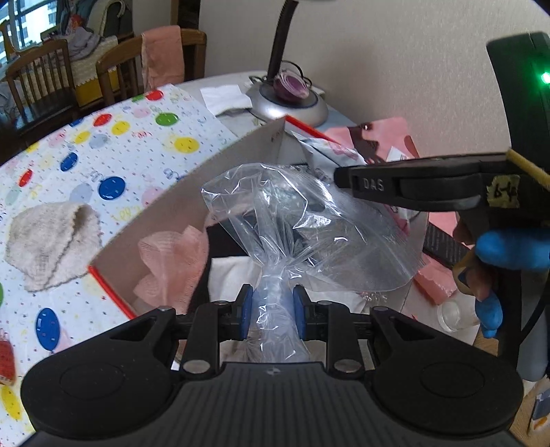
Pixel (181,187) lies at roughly 21.9 centimetres from the camera.
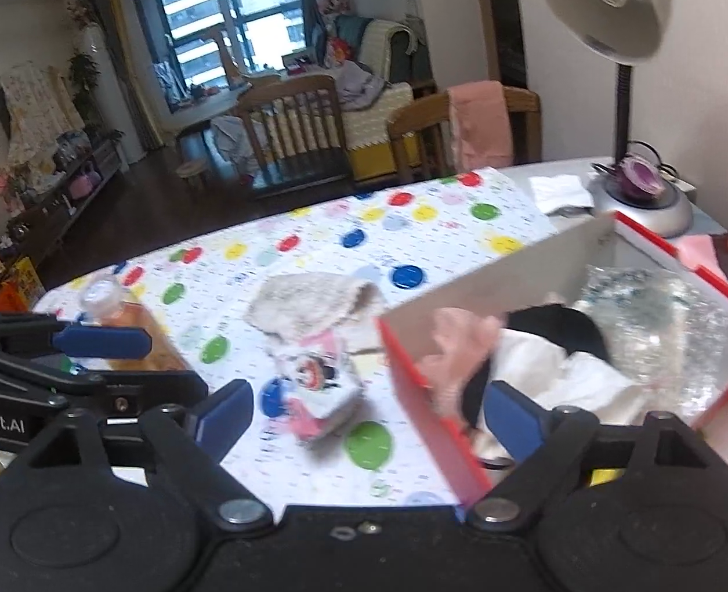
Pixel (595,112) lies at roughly 80.8 centimetres from the camera.
